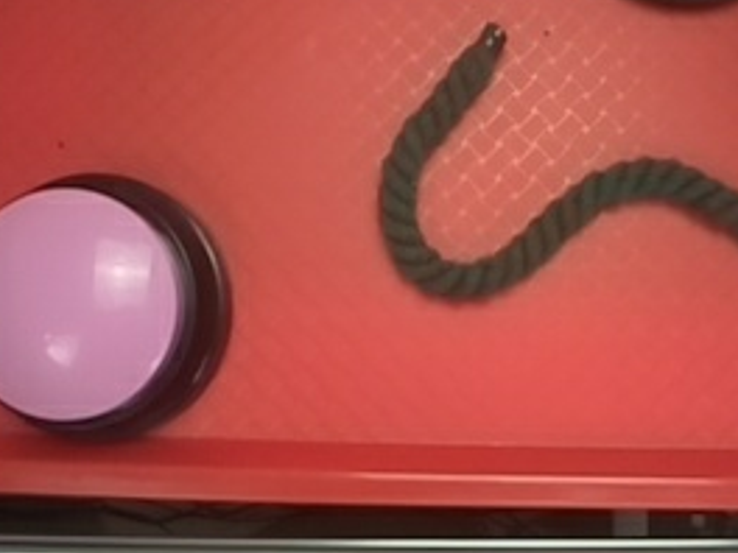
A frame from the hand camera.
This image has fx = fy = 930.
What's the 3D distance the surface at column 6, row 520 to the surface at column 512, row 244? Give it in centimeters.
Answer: 19.3
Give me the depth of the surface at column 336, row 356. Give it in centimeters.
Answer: 30.8
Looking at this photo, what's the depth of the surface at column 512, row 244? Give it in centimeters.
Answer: 30.5
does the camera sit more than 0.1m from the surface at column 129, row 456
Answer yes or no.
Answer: yes
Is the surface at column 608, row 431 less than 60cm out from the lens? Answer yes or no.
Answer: yes
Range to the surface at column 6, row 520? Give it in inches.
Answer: 12.5
